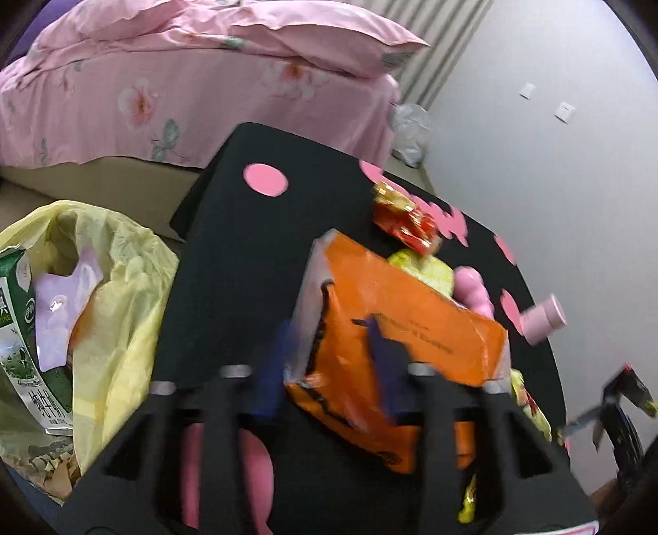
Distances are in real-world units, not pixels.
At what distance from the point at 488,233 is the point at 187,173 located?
624 millimetres

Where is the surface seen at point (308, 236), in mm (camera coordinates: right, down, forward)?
(-13, -19, 186)

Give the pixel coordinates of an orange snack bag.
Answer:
(428, 333)

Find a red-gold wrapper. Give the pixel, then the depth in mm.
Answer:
(405, 220), 210 mm

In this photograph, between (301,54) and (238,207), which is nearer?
(238,207)

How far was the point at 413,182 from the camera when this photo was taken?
4.938 ft

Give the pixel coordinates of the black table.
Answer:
[230,255]

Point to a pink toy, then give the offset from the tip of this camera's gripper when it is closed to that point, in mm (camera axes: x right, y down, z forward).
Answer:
(473, 288), offset (130, -12, 64)

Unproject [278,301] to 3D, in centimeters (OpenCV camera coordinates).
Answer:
(-2.7, 2.3, 14.4)

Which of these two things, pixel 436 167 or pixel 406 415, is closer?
pixel 406 415

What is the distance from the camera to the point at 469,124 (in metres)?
1.192

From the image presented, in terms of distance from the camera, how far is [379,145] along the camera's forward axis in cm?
48.3

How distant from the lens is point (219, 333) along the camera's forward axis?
0.117m

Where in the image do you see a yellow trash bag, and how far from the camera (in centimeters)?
[111, 288], 10.5 centimeters

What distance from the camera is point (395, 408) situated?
63 millimetres

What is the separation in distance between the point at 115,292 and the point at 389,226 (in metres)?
0.214

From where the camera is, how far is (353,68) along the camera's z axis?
30.7cm

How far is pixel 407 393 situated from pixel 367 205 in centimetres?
20.6

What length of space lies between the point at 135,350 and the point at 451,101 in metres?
2.058

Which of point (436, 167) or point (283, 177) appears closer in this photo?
point (283, 177)

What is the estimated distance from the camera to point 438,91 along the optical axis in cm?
160.1

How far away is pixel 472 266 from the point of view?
0.955ft
